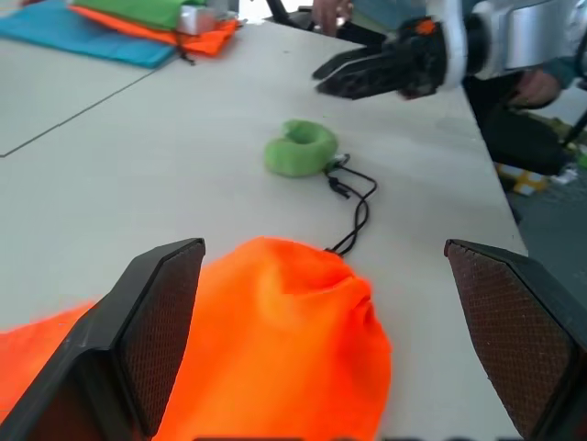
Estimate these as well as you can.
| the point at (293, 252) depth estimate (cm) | 19.4 |
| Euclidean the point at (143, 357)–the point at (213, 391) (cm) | 9.9 |
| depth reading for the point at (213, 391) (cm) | 15.2 |
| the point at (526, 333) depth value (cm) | 6.9 |
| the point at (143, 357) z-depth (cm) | 6.6 |
